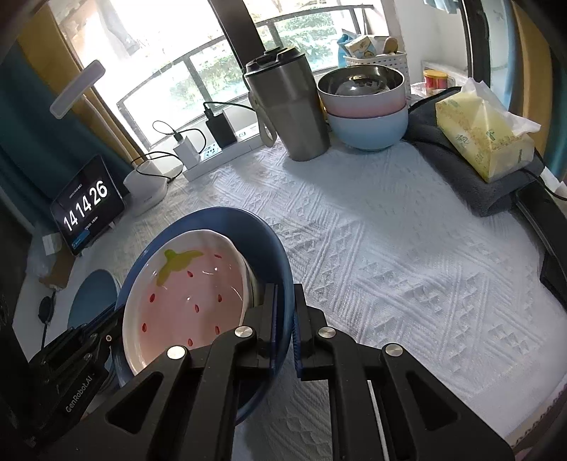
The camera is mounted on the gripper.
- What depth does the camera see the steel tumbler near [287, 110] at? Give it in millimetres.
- roughly 253 mm
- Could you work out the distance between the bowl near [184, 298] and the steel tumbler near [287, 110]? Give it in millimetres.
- roughly 248 mm
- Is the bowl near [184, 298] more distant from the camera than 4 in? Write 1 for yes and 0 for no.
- 1
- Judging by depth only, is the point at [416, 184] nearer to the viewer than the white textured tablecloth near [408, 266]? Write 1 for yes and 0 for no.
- 0
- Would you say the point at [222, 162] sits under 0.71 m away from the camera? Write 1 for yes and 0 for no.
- 1
